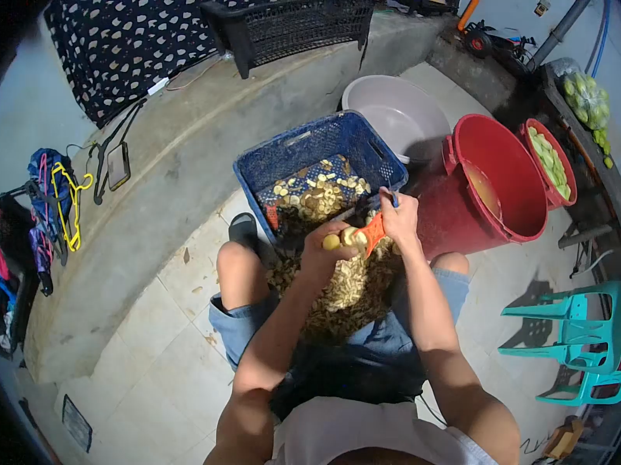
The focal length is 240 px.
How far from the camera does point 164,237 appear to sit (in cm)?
76.8

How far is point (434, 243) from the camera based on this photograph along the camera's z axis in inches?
31.28

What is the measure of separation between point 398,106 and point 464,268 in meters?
1.08

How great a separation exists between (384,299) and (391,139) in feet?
2.90

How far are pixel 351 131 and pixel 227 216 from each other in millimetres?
613

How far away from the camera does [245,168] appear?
0.79m

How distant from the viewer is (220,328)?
41.6 centimetres

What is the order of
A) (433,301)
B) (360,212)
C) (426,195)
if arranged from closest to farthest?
(433,301) → (426,195) → (360,212)

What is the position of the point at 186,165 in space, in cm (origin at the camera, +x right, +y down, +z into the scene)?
(-38.9, -20.6, 64.9)

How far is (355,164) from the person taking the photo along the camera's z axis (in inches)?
40.40

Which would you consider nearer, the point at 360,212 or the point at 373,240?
the point at 373,240

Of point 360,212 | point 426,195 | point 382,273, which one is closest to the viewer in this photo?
point 426,195

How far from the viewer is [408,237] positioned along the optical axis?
414mm

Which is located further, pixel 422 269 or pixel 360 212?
pixel 360 212

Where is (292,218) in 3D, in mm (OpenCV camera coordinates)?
(-73, -57, 981)

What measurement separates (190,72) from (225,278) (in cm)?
77.2

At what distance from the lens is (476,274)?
93.6 centimetres

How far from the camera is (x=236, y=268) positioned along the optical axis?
431 millimetres

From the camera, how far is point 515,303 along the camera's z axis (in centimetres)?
98.4

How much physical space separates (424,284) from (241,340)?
35.9 centimetres

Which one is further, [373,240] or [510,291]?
[510,291]

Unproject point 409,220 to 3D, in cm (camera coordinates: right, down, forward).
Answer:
(18.2, -2.2, 41.0)

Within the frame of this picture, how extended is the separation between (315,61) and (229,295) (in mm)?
808
